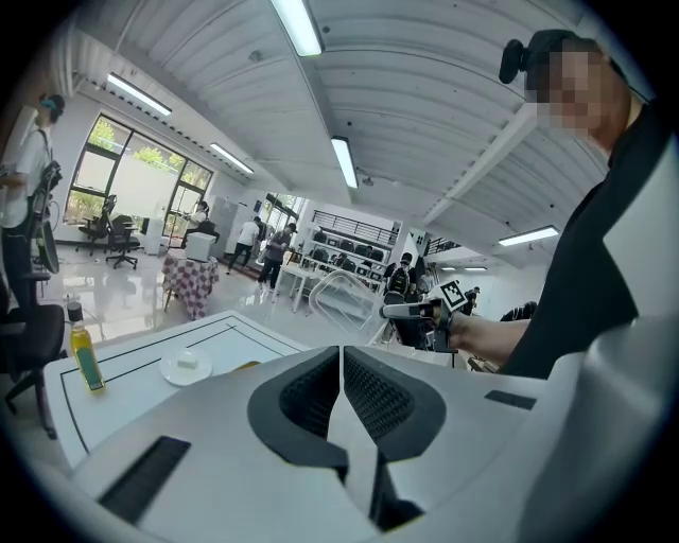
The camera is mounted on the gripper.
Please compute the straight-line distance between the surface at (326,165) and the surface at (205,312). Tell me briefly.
Approximately 329 cm.
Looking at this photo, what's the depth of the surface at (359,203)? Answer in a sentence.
The surface at (359,203) sits about 424 cm away.
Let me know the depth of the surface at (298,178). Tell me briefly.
Close to 400 cm.
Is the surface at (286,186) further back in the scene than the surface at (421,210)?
yes
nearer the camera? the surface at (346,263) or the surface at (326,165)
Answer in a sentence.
The surface at (326,165) is nearer.
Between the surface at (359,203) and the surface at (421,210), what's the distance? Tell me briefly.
Best guess: 167 cm.
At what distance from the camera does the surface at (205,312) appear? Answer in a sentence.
It's 162 cm away.
